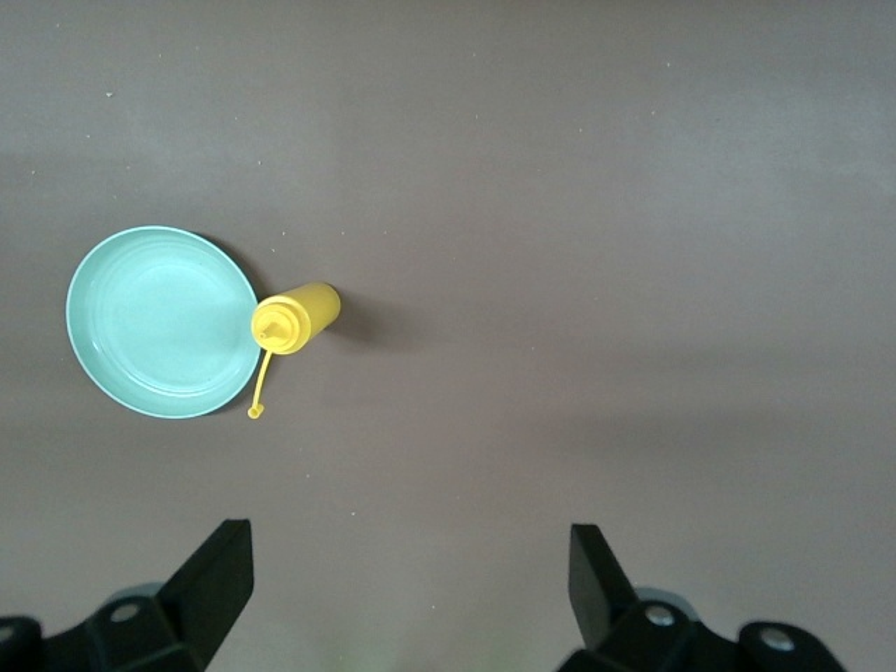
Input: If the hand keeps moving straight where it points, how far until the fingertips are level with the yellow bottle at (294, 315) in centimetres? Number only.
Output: 26.5
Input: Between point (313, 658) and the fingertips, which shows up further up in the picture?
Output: the fingertips
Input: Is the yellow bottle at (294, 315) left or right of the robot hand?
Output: left
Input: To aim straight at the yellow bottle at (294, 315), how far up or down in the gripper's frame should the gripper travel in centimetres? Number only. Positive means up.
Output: +4.7
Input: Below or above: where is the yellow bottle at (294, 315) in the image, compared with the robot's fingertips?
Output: above
